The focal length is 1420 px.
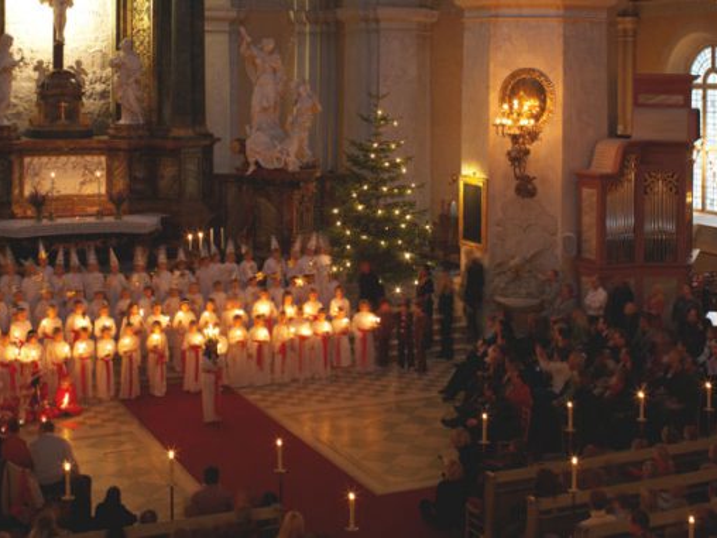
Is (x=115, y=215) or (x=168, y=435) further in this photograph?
(x=115, y=215)

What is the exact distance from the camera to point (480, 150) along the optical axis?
958 inches

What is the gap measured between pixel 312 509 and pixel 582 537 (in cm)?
443

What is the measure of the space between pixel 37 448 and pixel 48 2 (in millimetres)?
14225

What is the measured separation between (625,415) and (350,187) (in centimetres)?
1101

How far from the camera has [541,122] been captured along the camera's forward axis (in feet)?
77.8

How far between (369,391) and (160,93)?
9.59m

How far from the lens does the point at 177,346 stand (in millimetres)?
21077

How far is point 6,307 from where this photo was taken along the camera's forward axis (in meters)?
19.8

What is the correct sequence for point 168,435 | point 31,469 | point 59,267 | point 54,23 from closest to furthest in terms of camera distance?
point 31,469 → point 168,435 → point 59,267 → point 54,23

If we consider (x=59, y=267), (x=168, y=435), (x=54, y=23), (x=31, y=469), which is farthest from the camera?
(x=54, y=23)

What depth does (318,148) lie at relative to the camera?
101ft

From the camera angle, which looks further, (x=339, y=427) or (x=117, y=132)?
(x=117, y=132)

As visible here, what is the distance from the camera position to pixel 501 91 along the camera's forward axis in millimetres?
23803

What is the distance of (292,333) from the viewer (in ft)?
68.1

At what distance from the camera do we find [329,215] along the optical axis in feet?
96.6

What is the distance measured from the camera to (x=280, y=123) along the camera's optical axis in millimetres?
27768

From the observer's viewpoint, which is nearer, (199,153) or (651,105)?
(651,105)

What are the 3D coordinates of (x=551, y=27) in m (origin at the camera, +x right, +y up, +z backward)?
(3.20, 4.00, -23.59)

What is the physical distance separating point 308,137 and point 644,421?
1522 centimetres

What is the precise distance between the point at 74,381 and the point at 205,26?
12.7m

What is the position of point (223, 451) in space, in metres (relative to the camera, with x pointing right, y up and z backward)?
(-1.61, -2.18, -17.08)

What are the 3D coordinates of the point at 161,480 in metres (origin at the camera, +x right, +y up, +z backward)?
(-2.21, -2.38, -16.02)
